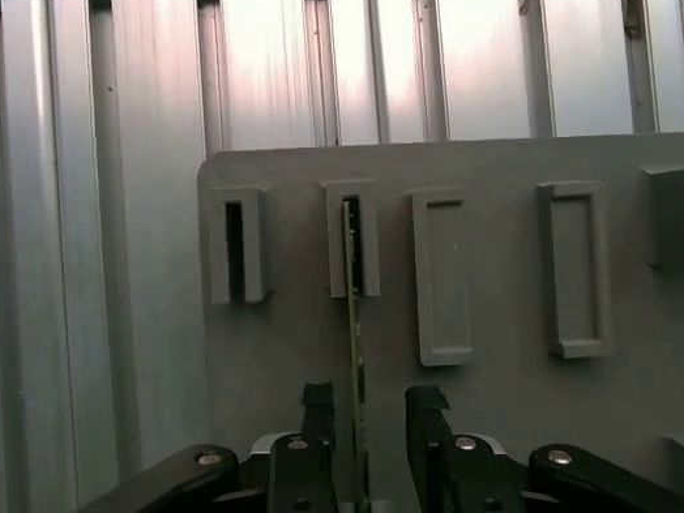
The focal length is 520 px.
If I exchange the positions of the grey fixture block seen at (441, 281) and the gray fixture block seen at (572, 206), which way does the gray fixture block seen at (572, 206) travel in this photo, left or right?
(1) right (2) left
(2) left
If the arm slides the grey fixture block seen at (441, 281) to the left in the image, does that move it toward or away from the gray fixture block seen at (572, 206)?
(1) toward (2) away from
(2) away from
